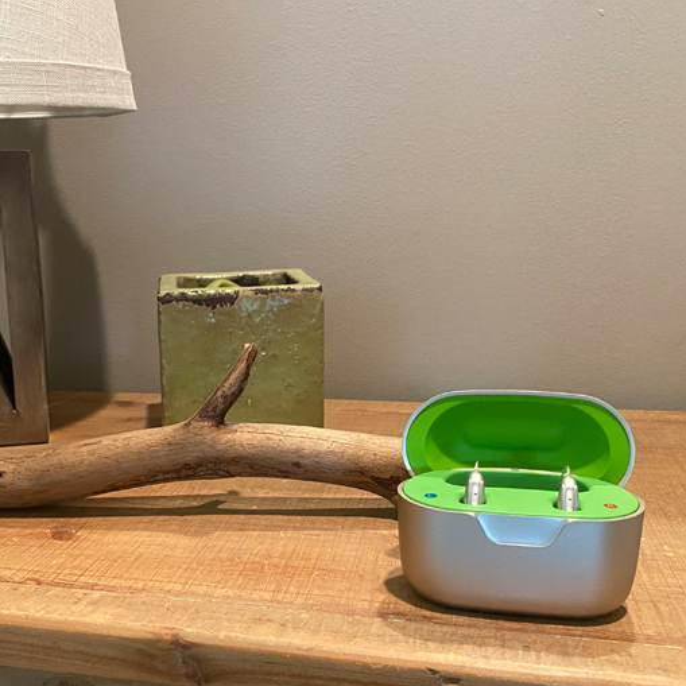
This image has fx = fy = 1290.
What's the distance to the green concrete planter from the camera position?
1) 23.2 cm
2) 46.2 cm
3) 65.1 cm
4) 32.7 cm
3)

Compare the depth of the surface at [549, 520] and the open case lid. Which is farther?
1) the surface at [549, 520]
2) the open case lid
2)

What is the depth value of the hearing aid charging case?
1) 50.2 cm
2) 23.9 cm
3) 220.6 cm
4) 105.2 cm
1)

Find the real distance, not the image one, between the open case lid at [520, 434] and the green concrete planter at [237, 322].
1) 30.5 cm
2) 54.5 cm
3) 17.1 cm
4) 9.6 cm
3)

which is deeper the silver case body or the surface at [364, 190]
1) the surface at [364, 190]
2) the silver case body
1)

